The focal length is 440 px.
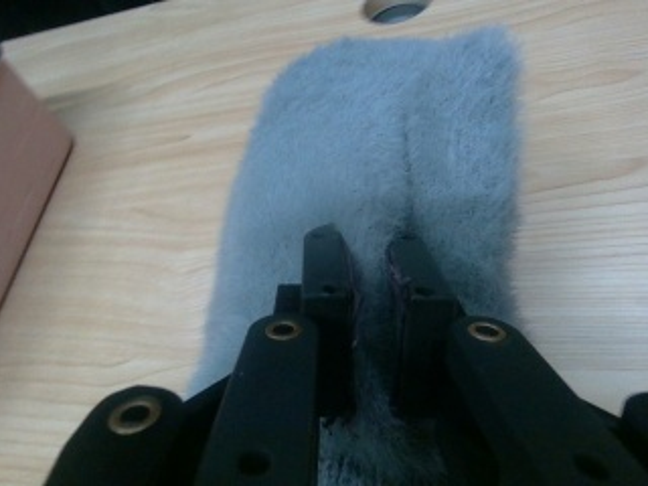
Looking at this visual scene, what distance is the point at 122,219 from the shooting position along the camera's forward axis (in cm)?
27.0

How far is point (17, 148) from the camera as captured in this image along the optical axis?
0.901ft

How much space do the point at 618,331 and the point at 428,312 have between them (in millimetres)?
135

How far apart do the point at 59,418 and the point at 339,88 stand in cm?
20.2

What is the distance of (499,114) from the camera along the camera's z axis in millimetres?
120

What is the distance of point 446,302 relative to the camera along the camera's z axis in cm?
7.2

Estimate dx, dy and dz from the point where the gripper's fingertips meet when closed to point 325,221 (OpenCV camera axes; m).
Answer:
(-0.006, -0.011, -0.011)

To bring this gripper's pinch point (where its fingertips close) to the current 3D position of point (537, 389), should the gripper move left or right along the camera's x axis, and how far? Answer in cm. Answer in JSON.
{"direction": "right", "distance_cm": 2.1}

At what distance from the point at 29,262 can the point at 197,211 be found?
0.383 ft

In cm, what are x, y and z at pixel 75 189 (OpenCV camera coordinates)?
(-17.1, -3.7, 29.8)

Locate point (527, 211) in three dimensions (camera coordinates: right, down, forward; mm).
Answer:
(93, -14, 202)

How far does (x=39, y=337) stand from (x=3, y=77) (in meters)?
0.162

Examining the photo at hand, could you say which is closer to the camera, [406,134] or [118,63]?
[406,134]

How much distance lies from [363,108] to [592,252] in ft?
0.409

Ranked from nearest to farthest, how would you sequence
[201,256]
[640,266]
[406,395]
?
[406,395], [640,266], [201,256]

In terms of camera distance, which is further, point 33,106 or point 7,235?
point 33,106

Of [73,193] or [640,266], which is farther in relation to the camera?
[73,193]

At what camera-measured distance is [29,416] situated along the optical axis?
21.5cm

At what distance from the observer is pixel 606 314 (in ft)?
0.561

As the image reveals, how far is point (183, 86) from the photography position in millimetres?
329

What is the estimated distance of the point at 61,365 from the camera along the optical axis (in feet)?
0.739

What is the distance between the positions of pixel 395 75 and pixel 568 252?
0.113 meters

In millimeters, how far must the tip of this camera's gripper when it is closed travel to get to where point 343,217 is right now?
17

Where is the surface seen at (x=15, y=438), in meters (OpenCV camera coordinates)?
(-0.151, 0.095, 0.210)

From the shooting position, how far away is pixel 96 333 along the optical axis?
23.0 centimetres

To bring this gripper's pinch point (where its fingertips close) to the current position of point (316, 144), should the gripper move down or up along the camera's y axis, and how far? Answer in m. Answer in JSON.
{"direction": "up", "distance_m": 0.033}

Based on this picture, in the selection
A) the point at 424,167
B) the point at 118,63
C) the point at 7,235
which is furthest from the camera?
the point at 118,63
